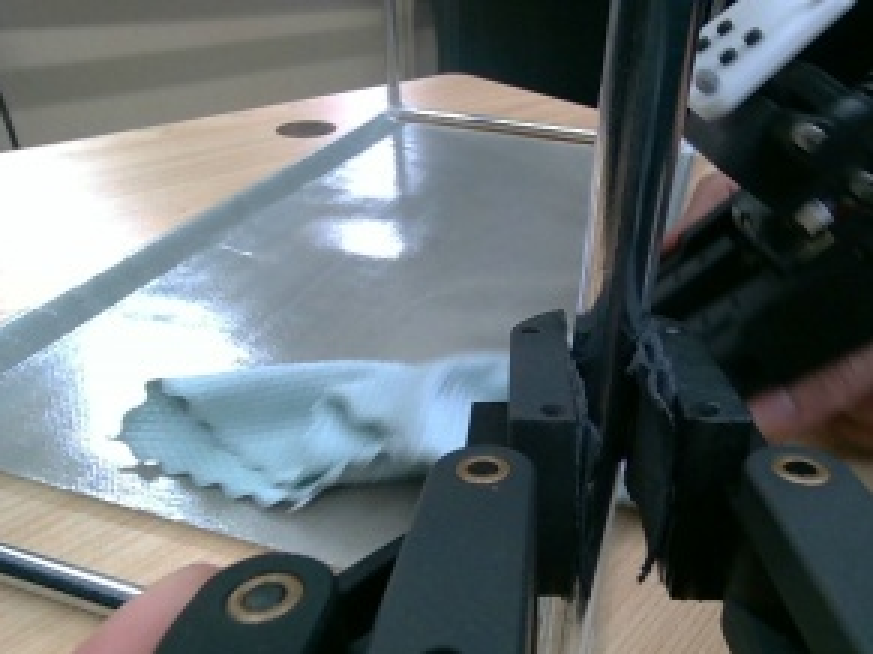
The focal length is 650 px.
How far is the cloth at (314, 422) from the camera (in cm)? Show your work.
True size ≈ 4.4 cm
Edge pixels: (310, 365), (321, 491)
Size in the image = √((321 - 310)² + (491 - 365)²) = 126 px
Distance from the camera = focal length · true size / size in the image = 650 · 4.4 / 126 = 22.7 cm
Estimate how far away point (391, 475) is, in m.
0.22
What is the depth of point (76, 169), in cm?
44.7
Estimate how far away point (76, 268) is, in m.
0.33
